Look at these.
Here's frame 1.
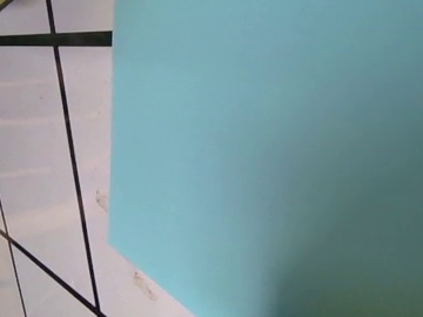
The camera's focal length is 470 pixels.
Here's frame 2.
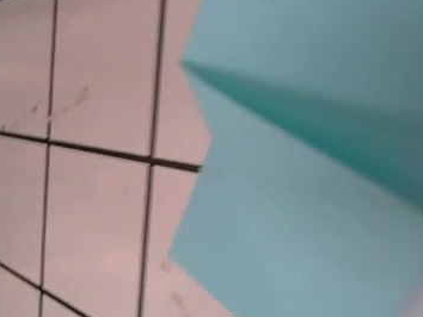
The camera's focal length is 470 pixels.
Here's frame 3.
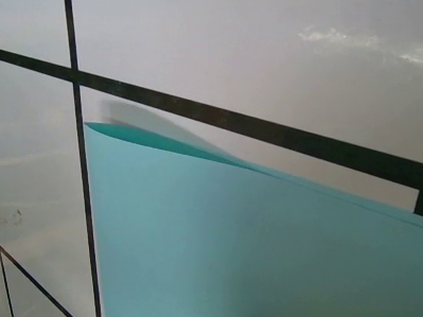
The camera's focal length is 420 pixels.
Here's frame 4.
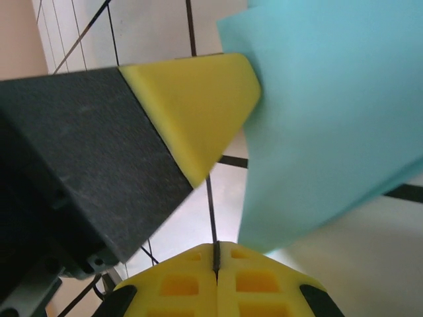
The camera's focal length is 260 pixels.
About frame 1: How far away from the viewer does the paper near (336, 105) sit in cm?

7.5

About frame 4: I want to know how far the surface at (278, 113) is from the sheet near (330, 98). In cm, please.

1.8

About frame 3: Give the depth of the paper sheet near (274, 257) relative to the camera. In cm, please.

8.1

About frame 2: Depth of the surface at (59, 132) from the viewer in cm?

29.1

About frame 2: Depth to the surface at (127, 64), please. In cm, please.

24.7

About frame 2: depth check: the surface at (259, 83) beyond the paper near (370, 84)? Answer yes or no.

yes

